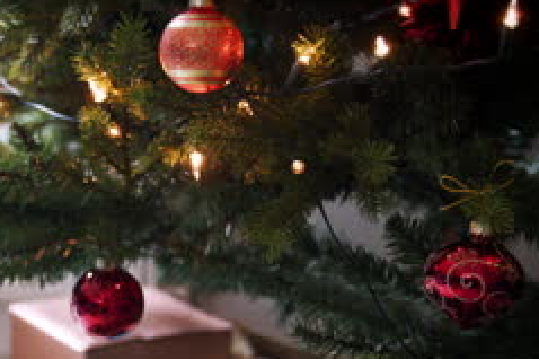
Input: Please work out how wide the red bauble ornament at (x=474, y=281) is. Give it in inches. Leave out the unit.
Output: 2.7
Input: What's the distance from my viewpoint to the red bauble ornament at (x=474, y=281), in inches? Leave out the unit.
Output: 42.6
